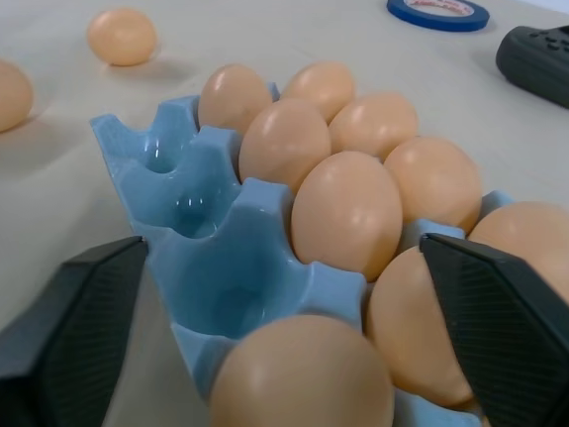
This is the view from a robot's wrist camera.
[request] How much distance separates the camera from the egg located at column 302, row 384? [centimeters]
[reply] 9.0 cm
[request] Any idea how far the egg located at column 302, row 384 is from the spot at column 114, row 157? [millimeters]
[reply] 130 mm
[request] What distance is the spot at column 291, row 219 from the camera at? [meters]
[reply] 0.150 m
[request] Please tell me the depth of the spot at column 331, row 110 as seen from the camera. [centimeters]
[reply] 21.9 cm
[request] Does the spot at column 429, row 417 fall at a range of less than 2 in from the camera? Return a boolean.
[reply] false
